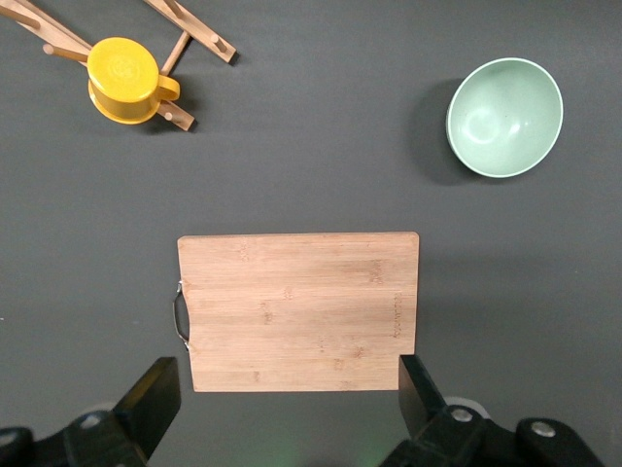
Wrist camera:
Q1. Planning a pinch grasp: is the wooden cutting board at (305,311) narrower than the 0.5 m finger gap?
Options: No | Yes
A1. Yes

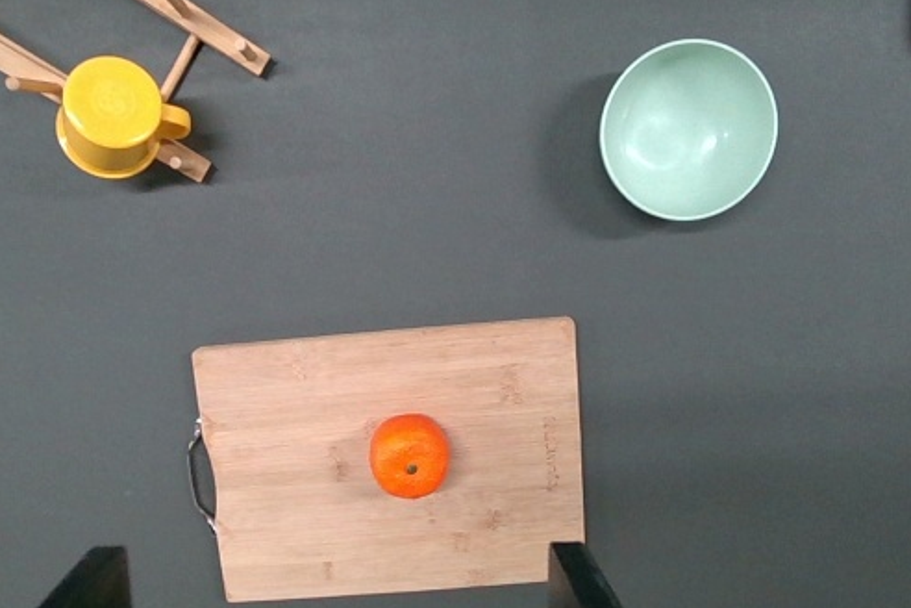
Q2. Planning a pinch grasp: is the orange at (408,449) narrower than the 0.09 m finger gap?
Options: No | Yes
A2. Yes

